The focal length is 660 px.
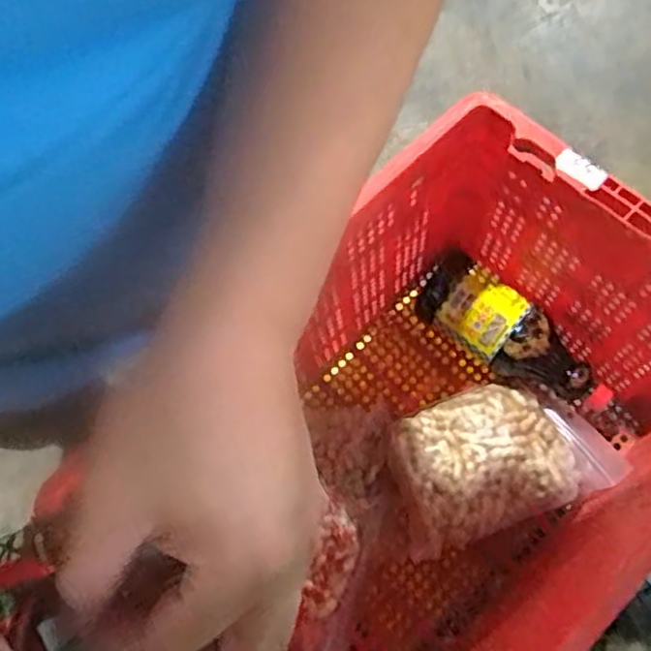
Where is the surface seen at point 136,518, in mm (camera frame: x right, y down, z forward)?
(-67, 69, 237)

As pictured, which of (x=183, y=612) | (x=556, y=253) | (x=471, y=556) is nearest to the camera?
(x=183, y=612)

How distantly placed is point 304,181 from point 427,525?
0.548 m

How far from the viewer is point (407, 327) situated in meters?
0.886

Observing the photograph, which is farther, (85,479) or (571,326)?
(571,326)

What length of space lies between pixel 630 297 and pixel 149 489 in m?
0.590

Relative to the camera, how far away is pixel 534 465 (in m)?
0.766

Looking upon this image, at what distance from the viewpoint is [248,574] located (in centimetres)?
22.8

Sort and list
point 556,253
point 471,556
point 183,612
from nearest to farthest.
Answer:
point 183,612 < point 556,253 < point 471,556

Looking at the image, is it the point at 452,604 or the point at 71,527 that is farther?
the point at 452,604

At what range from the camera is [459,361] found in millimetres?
872

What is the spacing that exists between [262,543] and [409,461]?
55.2cm

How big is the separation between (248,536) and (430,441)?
57.9 cm

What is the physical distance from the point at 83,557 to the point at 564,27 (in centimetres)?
164.8

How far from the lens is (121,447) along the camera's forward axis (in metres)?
0.243

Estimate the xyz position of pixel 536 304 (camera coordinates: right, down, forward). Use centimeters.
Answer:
(25.7, -2.5, 81.0)

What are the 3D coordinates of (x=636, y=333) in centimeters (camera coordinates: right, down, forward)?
(33.9, 0.9, 72.3)

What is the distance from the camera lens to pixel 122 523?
0.778ft

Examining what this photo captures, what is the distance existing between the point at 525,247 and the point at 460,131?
0.152 m

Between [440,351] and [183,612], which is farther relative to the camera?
[440,351]

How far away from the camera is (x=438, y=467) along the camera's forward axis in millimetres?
771

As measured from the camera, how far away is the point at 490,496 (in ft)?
2.473

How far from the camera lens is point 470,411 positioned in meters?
0.802
